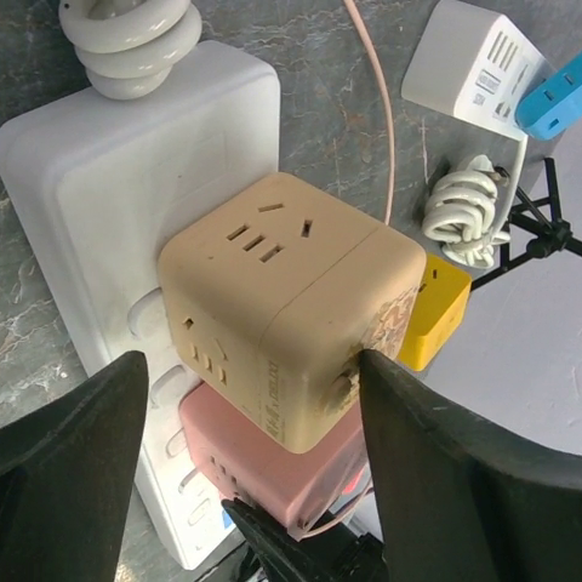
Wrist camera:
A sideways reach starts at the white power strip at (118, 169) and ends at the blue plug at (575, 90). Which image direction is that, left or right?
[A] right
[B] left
[A]
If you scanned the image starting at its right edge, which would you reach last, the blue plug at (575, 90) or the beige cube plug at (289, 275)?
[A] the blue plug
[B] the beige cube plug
[B]
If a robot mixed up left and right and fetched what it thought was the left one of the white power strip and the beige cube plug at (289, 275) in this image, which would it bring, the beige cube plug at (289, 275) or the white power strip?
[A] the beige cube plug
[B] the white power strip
[A]
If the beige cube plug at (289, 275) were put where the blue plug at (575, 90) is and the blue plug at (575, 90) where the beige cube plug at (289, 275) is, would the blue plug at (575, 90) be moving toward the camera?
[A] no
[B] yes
[B]
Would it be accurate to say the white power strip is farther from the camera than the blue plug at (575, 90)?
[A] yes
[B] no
[B]
